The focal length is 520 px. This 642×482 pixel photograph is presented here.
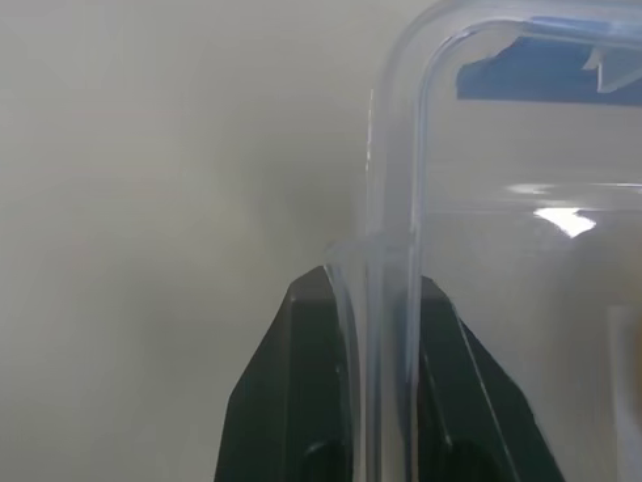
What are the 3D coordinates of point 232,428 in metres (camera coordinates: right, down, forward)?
(-0.011, 0.023, 0.063)

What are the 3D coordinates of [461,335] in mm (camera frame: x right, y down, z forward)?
(20, 13, 73)

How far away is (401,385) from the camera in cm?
7.2

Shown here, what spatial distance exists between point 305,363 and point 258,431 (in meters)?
0.01

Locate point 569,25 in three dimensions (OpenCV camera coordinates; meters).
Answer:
(0.041, -0.036, 0.085)

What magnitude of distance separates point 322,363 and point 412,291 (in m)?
0.02

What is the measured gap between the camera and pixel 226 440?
0.06m

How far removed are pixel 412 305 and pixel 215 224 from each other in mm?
64

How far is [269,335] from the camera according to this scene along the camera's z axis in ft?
0.24

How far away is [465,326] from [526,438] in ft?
0.06

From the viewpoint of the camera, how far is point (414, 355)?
0.07 metres

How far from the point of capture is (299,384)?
0.213 feet

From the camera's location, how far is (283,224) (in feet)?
0.42

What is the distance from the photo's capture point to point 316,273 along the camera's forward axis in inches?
3.21

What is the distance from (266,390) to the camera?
2.57 inches

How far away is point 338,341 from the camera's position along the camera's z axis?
0.226 feet
